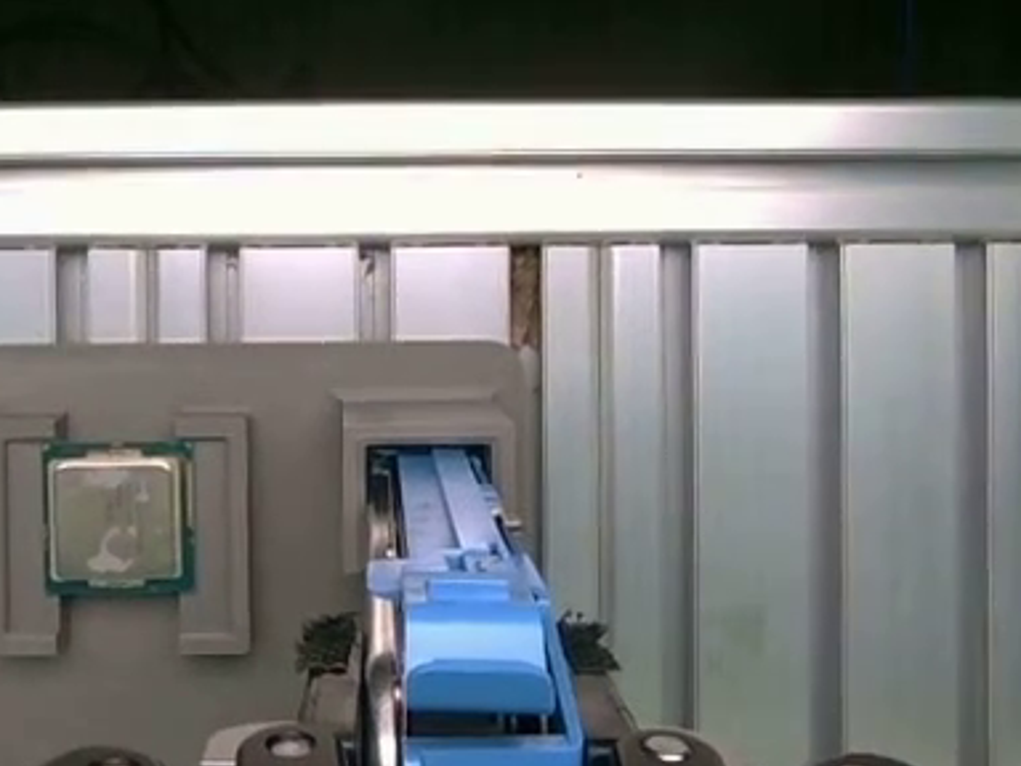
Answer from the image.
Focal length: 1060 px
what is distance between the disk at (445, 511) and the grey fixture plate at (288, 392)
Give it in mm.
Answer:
89
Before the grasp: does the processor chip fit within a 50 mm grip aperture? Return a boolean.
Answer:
True
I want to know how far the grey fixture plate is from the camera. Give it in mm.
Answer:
269
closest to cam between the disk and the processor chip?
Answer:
disk
